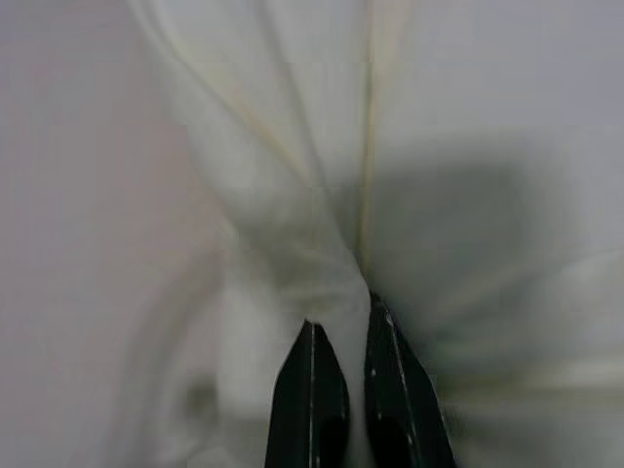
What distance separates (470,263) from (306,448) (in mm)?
49

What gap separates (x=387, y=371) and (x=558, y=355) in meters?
0.036

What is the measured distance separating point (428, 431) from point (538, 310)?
0.035 metres

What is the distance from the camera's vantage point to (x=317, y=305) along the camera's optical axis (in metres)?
0.083

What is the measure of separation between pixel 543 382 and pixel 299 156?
0.234 feet

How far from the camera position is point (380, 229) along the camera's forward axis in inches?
3.58

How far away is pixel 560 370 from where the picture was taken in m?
0.078

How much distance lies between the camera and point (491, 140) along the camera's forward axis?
0.084 m

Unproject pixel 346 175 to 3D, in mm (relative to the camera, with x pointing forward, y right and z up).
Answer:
(92, 8, 13)

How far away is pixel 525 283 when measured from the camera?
3.15 inches

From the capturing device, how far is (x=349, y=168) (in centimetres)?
9.2

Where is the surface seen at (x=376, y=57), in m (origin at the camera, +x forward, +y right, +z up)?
(0.093, 0.016, 0.042)

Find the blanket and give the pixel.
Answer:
(293, 166)

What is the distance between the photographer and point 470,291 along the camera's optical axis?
0.273 feet

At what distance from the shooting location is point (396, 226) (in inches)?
3.56
